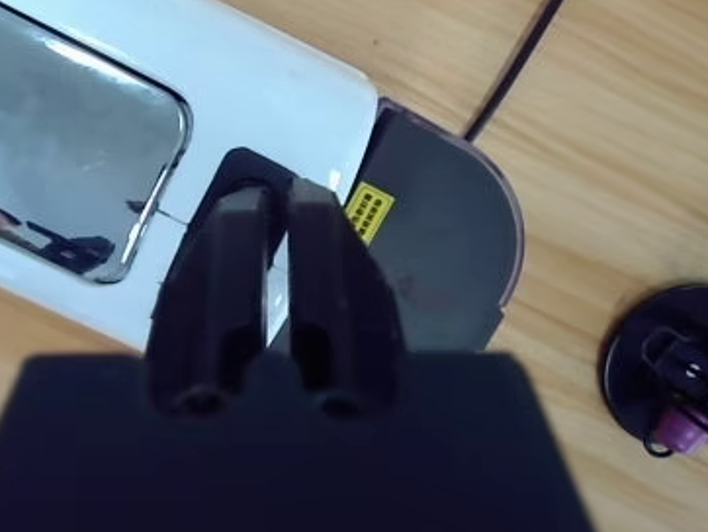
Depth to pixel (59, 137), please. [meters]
Approximately 0.122 m
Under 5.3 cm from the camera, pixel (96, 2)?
Nope
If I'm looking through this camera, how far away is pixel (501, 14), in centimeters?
Approximately 33.8 cm
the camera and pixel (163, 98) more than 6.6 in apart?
Nope
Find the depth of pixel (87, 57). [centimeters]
Approximately 12.1 cm
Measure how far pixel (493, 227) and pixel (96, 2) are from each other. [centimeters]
Approximately 13.4 cm
